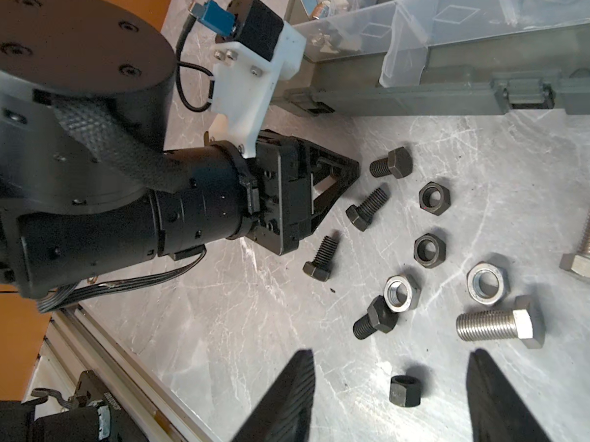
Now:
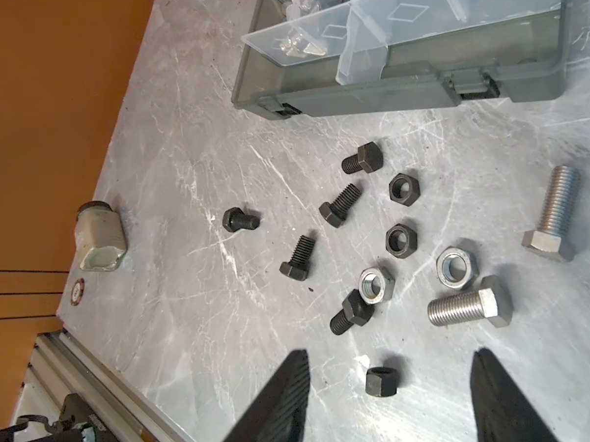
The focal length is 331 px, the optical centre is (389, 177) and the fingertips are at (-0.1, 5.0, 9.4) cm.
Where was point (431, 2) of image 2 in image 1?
[483, 4]
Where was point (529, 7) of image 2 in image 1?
out of view
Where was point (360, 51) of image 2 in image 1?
[402, 52]
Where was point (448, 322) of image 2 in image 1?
[477, 338]
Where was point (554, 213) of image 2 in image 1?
out of view
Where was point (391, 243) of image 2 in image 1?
[420, 252]
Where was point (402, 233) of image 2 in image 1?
[431, 243]
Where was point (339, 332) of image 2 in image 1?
[362, 337]
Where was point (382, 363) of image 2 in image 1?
[404, 371]
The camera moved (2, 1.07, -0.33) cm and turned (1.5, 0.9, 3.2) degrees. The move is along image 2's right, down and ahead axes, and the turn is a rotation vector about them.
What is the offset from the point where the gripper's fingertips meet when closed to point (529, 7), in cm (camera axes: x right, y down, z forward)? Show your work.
Same point in image 1: out of view, so can't triangulate
Depth ≈ 22.9 cm
Right of the camera ≈ 9.7 cm
Down from the camera ≈ -11.1 cm
From the fingertips = (right, down, depth) - fingertips = (9.7, -11.1, 22.9) - (-0.1, 5.0, 9.4) = (9.8, -16.1, 13.5) cm
Is that point where the fingertips would close? no
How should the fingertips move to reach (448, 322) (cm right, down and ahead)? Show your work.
Same point in image 1: (477, 338)
Lens distortion: small
Corrected for the turn = (477, 338) rotated by (-1.5, -0.9, -3.2) degrees = (482, 343)
Shift in x = 482 - 448 = 34 px
Pixels from centre = 482 - 389 = 93 px
Depth = (focal length * move right - pixels from centre * move ahead) / shift = (331 * 2 - 93 * (-0.33)) / 34 = (662 - (-30.69)) / 34 = 692.69 / 34 = 20.4 cm
Right of the camera ≈ 3.6 cm
Down from the camera ≈ 8.4 cm
From the fingertips = (right, down, depth) - fingertips = (3.6, 8.4, 20.4) - (-0.1, 5.0, 9.4) = (3.7, 3.4, 11.0) cm
Is that point where the fingertips would close? no
